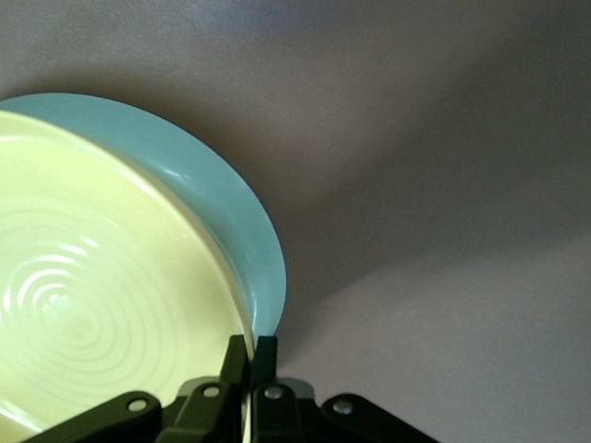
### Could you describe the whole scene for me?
A pale yellow-green plate with circular ridges overlaps a blue plate on the left side of a plain greyish surface. A black gripper reaches in from the bottom, with its fingers at the edge of the plates. Soft shadows fall across the empty surface to the right.

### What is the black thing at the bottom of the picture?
It is a gripper with two jointed fingers.

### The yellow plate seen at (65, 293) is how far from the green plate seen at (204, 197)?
8.2 cm

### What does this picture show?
It shows a black gripper at the rim of a pale yellow-green plate that overlaps a blue one on a plain grey surface.

